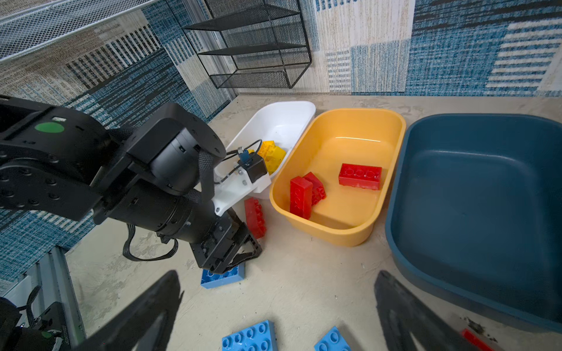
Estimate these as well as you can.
- Rotate this image 180 degrees: would the blue lego seen at (256, 338) then appear lower than the blue brick seen at (211, 280)?
A: yes
B: no
- B: no
- Rotate this image 180 degrees: would the blue lego seen at (256, 338) then appear higher than the blue brick seen at (211, 280)?
A: yes
B: no
- A: yes
